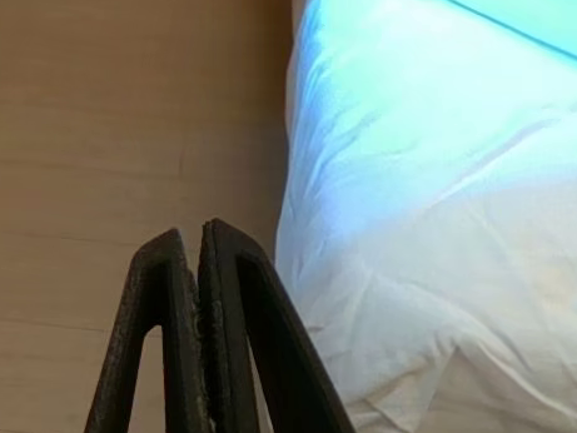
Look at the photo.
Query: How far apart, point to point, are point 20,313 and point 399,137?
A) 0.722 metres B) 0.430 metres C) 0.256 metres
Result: A)
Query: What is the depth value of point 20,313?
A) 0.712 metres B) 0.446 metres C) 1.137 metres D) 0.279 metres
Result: C)
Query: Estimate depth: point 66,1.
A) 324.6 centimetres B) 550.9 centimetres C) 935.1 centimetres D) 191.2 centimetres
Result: D)
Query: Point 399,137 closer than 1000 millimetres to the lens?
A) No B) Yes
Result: B)
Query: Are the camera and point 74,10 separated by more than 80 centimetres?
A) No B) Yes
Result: B)
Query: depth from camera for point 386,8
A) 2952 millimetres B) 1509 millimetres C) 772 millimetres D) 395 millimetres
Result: C)
